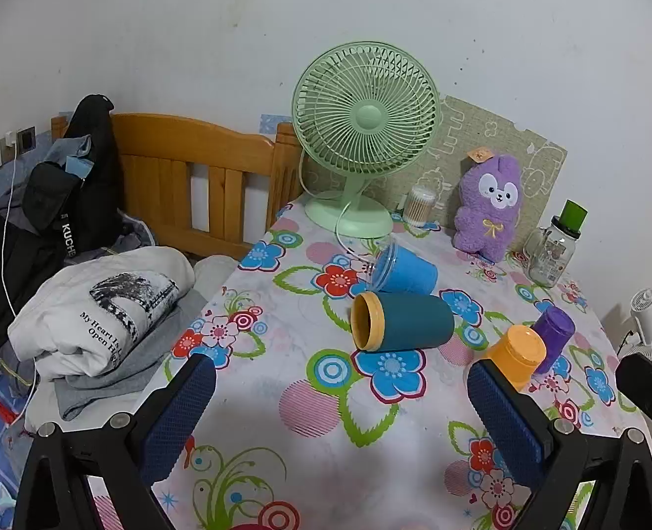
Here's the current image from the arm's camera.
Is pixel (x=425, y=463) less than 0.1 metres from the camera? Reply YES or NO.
NO
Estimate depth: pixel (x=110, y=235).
69.6 centimetres.
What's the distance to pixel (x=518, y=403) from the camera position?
It's roughly 7.2 centimetres from the lens.
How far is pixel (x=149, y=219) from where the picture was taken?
It's about 78.9 centimetres away.
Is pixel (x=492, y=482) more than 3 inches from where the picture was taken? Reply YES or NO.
YES
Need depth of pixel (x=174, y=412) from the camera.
It's 7.7 centimetres away.
